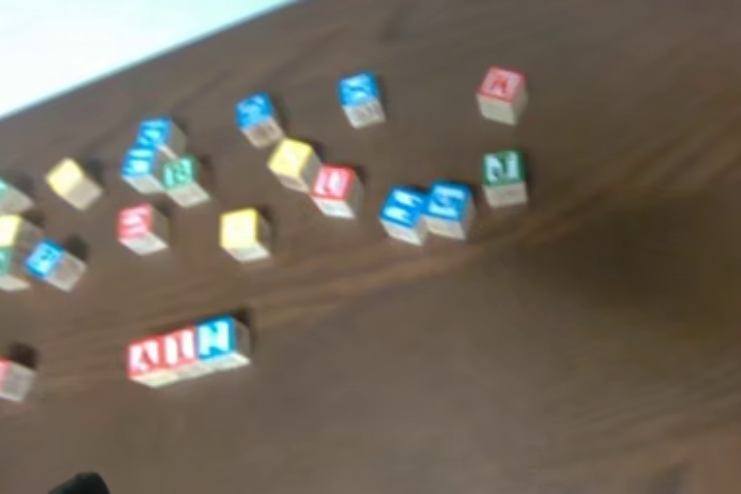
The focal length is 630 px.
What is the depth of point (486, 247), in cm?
48.8
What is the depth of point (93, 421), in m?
0.511
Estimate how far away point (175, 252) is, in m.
0.557
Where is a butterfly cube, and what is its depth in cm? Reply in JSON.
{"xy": [254, 109], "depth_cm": 55.8}
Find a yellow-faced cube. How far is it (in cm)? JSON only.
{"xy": [246, 227], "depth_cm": 51.1}
